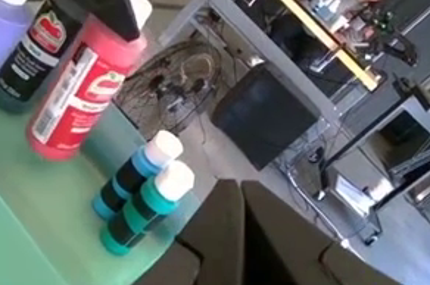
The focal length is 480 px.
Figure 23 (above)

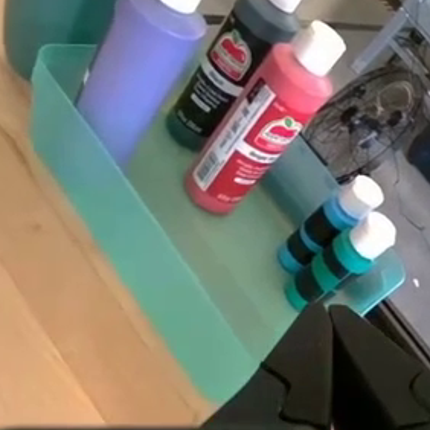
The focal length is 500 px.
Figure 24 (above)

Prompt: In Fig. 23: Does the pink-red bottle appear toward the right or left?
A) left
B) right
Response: A)

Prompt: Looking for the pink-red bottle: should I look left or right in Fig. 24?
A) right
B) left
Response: A)

